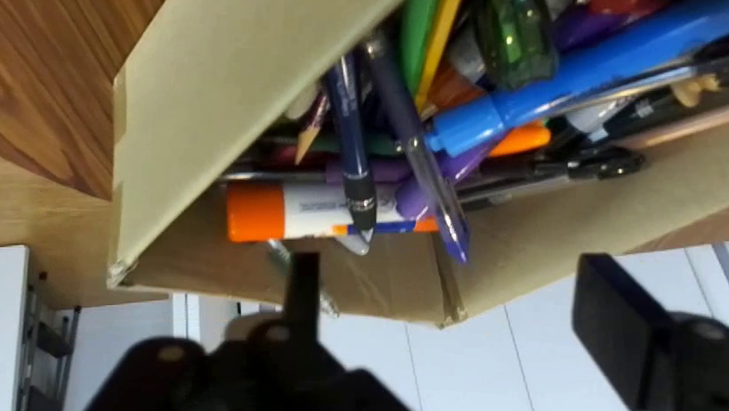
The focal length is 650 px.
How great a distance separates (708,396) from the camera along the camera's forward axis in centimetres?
9.8

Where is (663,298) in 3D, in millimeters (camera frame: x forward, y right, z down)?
(2499, 1114, 347)

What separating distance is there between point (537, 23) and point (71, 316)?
2.98m

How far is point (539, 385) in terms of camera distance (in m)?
2.31

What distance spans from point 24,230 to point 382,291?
2349 mm

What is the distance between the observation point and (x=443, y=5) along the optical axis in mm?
199

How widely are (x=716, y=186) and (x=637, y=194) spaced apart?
0.103ft

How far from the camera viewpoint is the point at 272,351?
0.377 ft

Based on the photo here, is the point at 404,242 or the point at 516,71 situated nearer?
the point at 516,71

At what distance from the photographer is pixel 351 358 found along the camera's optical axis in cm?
234.3

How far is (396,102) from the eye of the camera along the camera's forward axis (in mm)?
220

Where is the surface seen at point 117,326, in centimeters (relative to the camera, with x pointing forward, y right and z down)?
(280.2, -108.3, 53.1)

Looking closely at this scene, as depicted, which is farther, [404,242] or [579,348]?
[579,348]

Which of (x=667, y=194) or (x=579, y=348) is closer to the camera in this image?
(x=667, y=194)

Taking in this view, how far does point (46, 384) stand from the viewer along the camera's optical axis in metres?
2.57

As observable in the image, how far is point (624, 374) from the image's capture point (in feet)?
0.47

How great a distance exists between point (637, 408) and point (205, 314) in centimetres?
195.1
